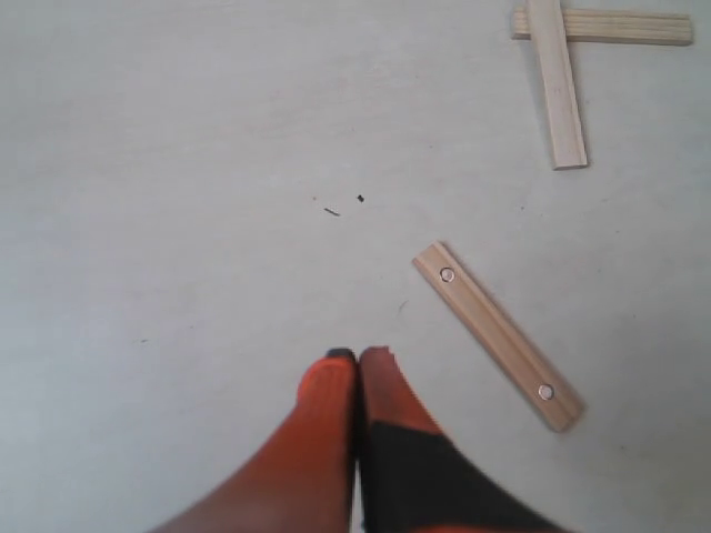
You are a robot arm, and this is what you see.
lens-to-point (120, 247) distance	276 mm.
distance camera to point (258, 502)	64 mm.
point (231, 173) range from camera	291 mm.
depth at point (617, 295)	289 mm.
